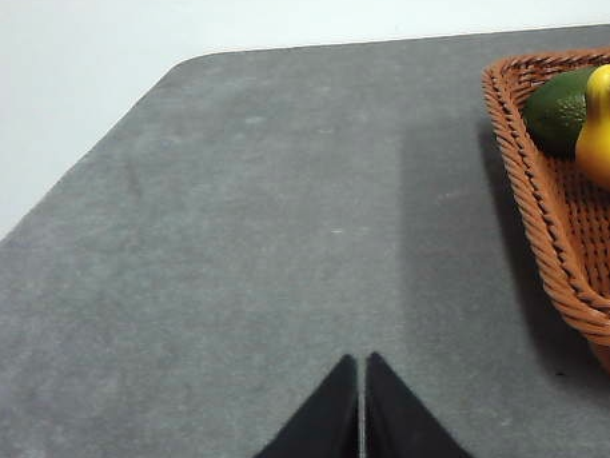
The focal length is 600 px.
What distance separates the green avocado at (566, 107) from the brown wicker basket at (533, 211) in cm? approx 14.4 cm
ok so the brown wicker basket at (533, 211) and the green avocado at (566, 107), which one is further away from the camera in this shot It would be the green avocado.
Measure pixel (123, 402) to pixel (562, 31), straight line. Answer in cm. 60.5 cm
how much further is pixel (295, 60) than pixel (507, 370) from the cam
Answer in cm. Close to 42.7 cm.
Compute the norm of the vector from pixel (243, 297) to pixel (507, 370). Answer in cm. approx 14.5 cm
